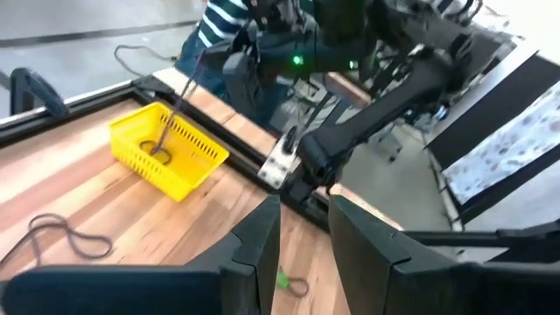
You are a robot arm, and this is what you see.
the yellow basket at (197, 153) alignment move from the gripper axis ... left by 6 inches, down by 4 inches
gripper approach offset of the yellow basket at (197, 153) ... 15 inches
